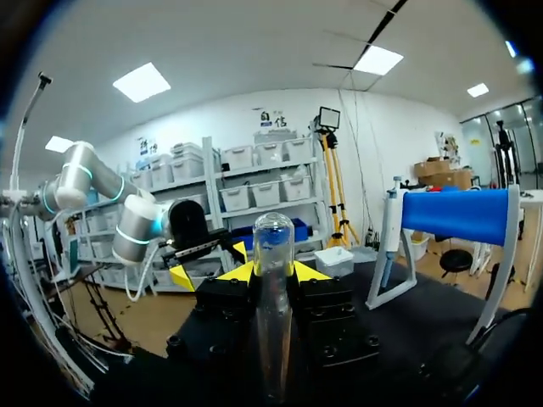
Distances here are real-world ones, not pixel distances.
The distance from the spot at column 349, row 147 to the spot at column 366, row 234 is 1.35 meters.
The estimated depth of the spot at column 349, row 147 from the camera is 2.45 meters.
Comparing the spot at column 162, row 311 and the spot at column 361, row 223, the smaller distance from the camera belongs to the spot at column 162, row 311.
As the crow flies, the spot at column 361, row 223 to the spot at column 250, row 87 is 2.59 meters.
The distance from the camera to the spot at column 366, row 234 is 2.44 meters.
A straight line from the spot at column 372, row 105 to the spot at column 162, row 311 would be 4.29 meters long.
